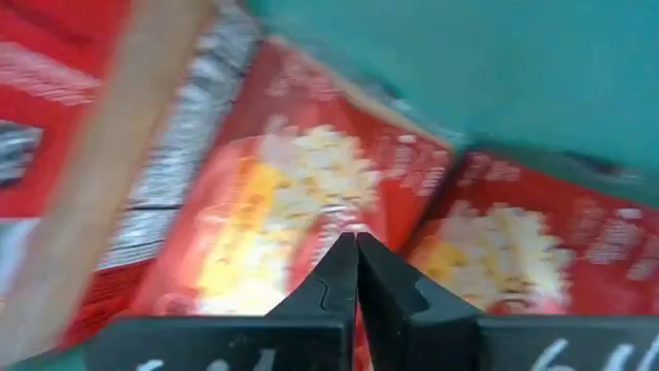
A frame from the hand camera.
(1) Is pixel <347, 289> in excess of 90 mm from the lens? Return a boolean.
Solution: False
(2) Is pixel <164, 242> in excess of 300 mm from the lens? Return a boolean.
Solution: False
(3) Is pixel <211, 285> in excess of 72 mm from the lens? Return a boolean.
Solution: True
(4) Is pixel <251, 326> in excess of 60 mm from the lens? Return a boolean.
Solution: False
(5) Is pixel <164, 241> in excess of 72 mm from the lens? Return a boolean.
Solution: True
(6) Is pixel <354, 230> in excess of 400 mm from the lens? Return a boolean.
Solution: False
